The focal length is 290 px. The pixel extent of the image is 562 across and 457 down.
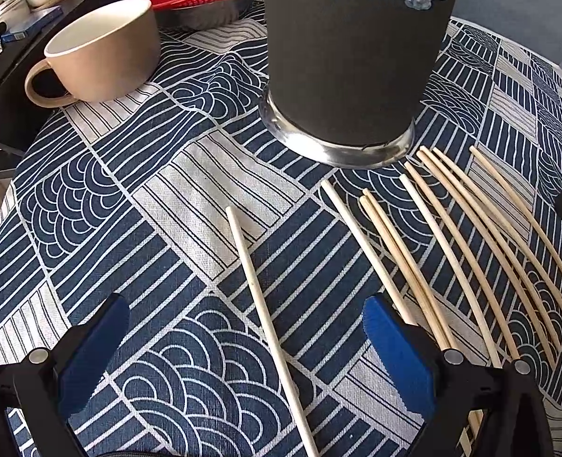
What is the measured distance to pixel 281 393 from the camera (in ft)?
0.38

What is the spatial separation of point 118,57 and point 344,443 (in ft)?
0.90

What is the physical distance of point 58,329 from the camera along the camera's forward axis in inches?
4.59

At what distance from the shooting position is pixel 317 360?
12.4cm

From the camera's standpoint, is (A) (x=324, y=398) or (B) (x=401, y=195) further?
(B) (x=401, y=195)

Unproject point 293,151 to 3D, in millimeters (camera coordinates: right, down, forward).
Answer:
(8, -48, 177)

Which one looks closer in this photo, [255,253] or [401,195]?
[255,253]

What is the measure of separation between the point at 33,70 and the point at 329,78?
0.22 metres

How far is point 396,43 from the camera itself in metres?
0.10

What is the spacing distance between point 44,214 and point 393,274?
0.22 m

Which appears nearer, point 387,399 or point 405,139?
point 387,399

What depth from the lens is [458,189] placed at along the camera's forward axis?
0.17m

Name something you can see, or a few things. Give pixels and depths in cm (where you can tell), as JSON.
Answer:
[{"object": "beige mug", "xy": [105, 50], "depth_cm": 14.5}, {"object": "dark shelf", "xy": [11, 64]}, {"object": "navy-and-white patterned tablecloth", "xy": [175, 190], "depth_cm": 15.4}, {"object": "lone chopstick", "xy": [274, 345], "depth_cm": 12.5}, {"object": "wooden stick", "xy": [471, 256], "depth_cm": 14.5}]

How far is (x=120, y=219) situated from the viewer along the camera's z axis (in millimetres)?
147

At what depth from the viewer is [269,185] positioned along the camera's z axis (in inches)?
6.46

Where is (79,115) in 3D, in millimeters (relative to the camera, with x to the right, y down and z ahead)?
(-173, -98, 192)

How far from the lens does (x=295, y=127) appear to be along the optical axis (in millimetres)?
173

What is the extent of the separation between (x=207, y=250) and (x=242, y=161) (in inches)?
2.36
